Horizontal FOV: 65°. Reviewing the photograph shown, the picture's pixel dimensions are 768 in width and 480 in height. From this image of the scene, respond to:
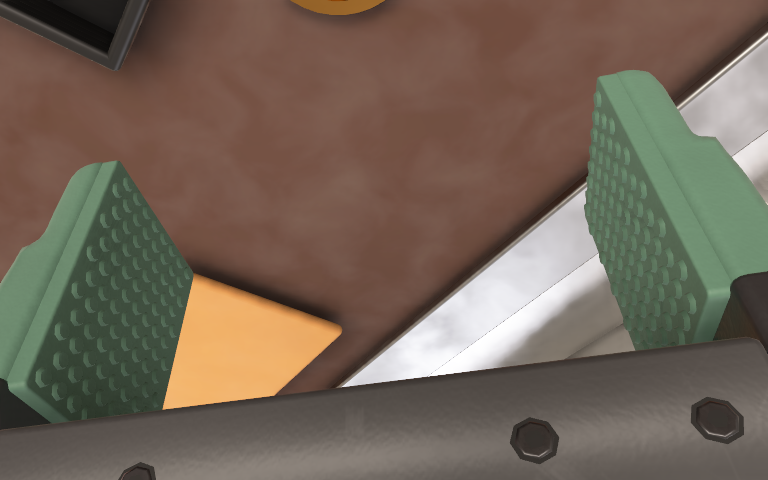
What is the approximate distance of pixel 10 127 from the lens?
340 millimetres

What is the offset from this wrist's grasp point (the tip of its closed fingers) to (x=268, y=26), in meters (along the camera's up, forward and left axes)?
(0.096, 0.170, 0.054)

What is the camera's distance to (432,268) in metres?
0.444

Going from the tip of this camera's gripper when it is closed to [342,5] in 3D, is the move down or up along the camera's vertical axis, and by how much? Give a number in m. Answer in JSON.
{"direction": "up", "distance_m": 0.101}

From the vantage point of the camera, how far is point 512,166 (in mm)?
375

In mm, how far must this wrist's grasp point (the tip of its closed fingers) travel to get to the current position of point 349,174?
246

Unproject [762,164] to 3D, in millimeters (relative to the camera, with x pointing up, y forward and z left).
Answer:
(48, 381, -241)

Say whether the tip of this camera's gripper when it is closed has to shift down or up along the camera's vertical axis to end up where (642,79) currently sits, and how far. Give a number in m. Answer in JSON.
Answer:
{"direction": "up", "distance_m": 0.018}

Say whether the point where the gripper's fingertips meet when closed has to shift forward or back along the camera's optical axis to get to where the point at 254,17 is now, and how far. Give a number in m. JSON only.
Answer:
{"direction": "forward", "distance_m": 0.167}

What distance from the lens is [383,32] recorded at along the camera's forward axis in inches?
12.04

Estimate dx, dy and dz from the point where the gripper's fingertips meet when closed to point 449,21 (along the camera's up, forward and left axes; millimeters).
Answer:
(99, 172, -37)

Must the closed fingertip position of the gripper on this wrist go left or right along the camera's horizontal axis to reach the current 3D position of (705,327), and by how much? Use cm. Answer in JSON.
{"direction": "right", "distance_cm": 4.8}

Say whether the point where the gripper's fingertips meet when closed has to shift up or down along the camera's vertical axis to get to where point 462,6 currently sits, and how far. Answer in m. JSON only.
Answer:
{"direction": "up", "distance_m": 0.105}

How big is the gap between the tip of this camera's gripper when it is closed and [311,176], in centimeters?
24.9

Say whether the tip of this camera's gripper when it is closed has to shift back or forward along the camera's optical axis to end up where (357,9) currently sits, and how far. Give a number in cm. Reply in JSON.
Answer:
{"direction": "forward", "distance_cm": 15.7}

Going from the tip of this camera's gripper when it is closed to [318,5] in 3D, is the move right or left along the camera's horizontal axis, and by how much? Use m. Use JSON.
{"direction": "left", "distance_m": 0.028}

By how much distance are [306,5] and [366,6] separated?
2.9cm

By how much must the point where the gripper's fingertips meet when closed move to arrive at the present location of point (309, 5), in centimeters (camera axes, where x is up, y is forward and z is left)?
(10.1, 15.5, 3.2)
